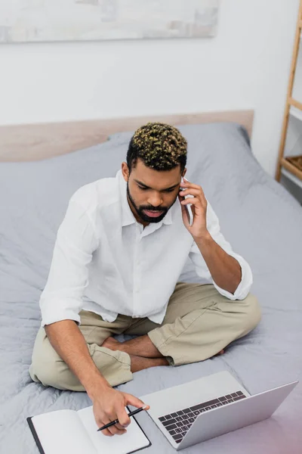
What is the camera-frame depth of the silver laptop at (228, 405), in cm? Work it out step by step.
Edge pixels: (158, 428), (296, 382)
Physical size across the line of sight ≈ 32.4 cm
Size in pixels = √((296 - 158)² + (428 - 382)²) = 145 px
Focal length ≈ 570 px
Distance = focal length × physical size / size in pixels = 570 × 32.4 / 145 = 127.4 cm
